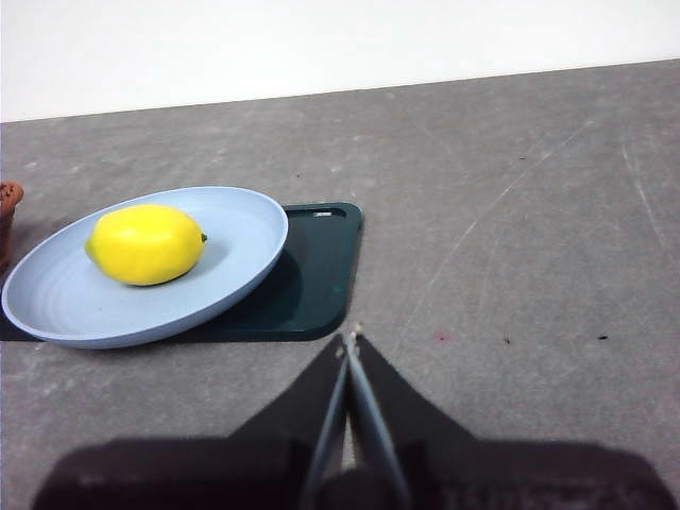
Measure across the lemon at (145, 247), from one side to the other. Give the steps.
Real span ~ 5.8 cm
Opposite edges: (145, 204), (145, 286)
Apparent span = 286 - 204 = 82 px
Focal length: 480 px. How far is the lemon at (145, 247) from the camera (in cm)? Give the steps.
Distance = focal length * real span / apparent span = 480 * 5.8 / 82 = 34.0 cm
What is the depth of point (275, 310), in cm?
31.9
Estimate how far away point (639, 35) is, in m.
0.657
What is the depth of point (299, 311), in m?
0.314
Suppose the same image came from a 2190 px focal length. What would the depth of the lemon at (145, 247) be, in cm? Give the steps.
Distance = focal length * real span / apparent span = 2190 * 5.8 / 82 = 154.9 cm
